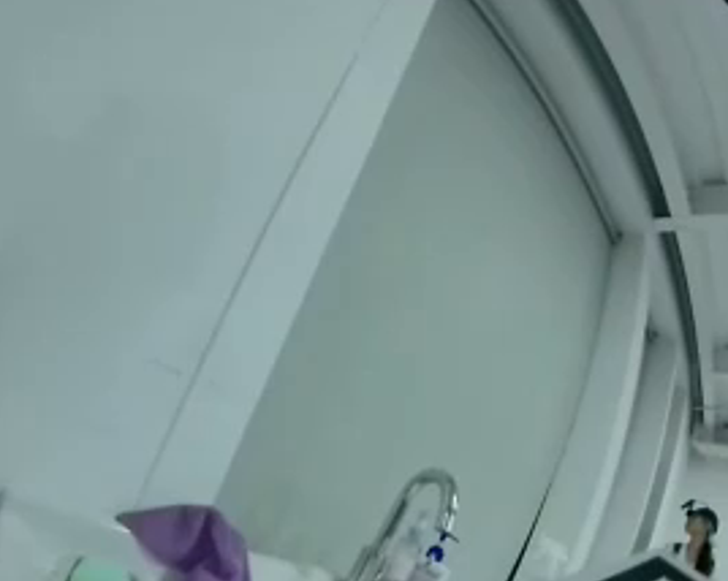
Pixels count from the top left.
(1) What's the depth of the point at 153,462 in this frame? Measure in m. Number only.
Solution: 0.400
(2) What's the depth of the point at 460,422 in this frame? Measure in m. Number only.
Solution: 1.105
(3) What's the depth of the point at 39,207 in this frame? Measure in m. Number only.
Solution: 0.357
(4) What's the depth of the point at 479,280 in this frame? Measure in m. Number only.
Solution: 1.190
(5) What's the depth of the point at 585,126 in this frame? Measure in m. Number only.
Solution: 1.693
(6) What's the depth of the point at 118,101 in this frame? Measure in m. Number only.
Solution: 0.429
